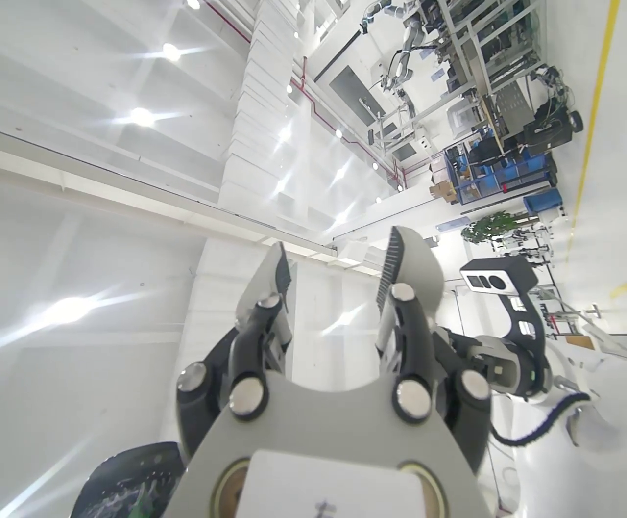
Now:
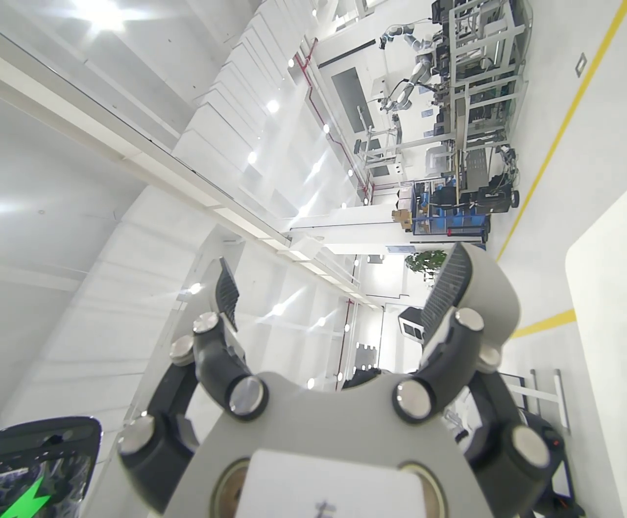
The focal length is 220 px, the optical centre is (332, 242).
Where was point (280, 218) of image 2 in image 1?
[321, 231]
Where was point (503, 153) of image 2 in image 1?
[541, 76]
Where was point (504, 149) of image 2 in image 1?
[541, 71]
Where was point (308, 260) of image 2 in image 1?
[359, 264]
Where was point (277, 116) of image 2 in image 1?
[292, 140]
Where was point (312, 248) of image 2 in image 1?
[359, 251]
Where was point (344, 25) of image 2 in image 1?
[326, 32]
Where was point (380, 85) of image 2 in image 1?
[378, 70]
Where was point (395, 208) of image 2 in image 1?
[431, 183]
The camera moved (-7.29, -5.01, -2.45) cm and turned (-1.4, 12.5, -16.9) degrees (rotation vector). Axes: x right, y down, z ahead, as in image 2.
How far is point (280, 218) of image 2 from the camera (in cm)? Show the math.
Match in image 1: (321, 231)
Lens distortion: small
Without the rotation = (321, 231) rotated by (1.4, -12.5, 16.9) degrees = (277, 215)
Disparity in x = 277 - 280 = -3 px, too small to triangulate
Depth by eye ≈ 596.2 cm
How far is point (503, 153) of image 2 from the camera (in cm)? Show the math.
Match in image 1: (541, 76)
Lens distortion: small
Without the rotation = (541, 76) rotated by (1.4, -12.5, 16.9) degrees = (498, 148)
Disparity in x = 498 - 503 = -5 px, too small to triangulate
Depth by eye ≈ 311.4 cm
